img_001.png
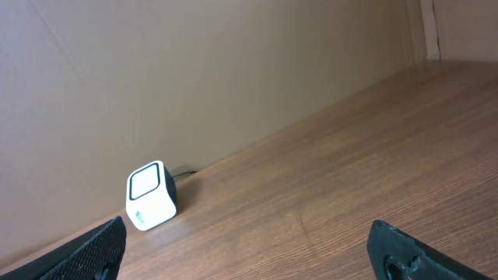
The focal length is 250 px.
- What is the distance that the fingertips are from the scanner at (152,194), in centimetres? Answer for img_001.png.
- approximately 44.2 centimetres
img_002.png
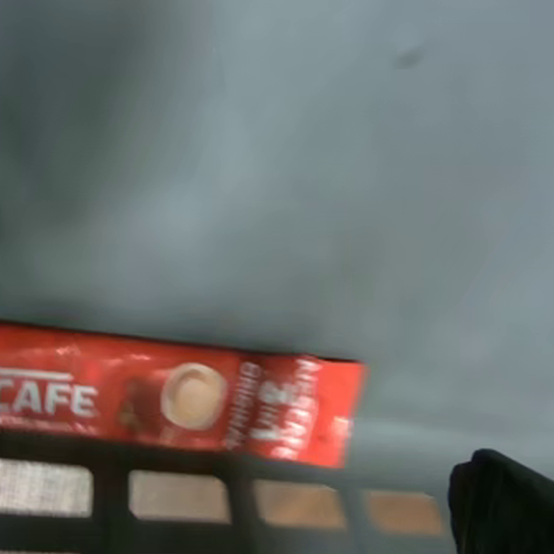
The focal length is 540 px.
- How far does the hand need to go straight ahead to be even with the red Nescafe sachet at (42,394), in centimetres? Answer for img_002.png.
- approximately 3.4 centimetres
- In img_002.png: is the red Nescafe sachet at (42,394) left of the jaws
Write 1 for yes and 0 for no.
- 1
